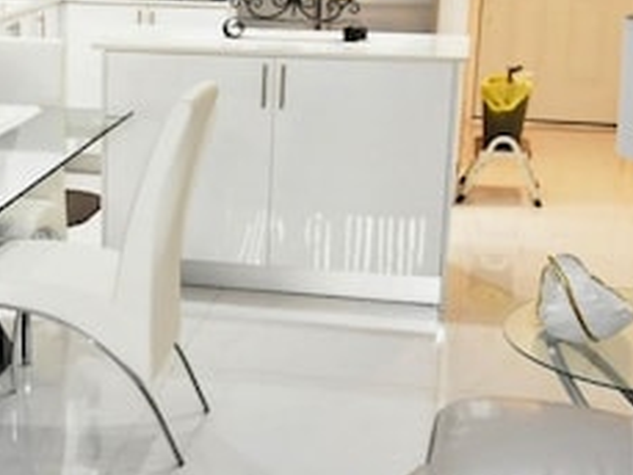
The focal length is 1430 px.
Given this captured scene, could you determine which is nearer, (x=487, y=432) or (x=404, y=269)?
(x=487, y=432)

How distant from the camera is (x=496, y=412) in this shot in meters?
2.65

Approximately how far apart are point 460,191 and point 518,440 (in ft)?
14.8

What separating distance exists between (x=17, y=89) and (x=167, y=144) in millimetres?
1730

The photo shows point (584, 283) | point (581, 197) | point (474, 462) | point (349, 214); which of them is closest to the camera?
point (474, 462)

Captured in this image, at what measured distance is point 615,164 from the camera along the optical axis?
26.5 ft

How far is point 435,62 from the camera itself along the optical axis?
507 cm

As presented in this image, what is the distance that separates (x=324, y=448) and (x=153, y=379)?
55 centimetres

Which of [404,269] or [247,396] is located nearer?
[247,396]

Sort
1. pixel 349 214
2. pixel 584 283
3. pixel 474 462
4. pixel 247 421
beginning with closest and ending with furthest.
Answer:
pixel 474 462
pixel 584 283
pixel 247 421
pixel 349 214

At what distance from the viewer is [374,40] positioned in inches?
218

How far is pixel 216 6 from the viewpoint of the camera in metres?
7.37

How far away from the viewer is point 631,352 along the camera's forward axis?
314cm

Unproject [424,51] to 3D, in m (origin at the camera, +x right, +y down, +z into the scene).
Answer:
(0.38, -0.66, 5.18)

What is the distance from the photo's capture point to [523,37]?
9.31m

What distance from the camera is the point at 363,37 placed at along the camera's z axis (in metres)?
5.41

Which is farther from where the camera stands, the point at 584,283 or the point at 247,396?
the point at 247,396

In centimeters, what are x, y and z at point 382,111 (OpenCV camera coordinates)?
(23, -45, 514)

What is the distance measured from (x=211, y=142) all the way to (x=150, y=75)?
33 cm

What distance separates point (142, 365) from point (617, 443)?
1477mm

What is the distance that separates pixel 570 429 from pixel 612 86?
6858 mm

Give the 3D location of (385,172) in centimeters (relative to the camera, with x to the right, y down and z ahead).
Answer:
(24, -23, 519)

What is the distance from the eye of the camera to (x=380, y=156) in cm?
517
